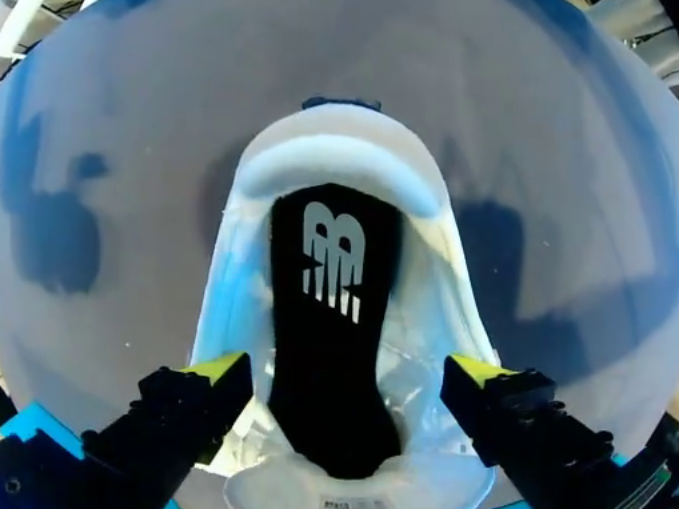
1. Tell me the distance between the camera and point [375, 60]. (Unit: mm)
In this image, the depth of point [375, 60] is roughly 155 millimeters.
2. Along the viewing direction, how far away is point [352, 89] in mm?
From the viewpoint of this photo, point [352, 89] is 159 millimeters away.
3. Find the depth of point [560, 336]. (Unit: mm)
Relative to the camera, point [560, 336] sits at a depth of 181 millimeters.
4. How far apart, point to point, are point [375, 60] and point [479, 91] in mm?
The direct distance between point [375, 60] and point [479, 91] works out to 76 millimeters.
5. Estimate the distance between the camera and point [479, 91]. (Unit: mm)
The depth at point [479, 91] is 155 millimeters.
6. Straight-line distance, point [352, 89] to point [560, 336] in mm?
The distance from point [352, 89] to point [560, 336] is 256 millimeters.
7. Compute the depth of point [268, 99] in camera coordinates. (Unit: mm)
Point [268, 99] appears at a camera distance of 160 millimeters.
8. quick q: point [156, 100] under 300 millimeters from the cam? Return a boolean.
True
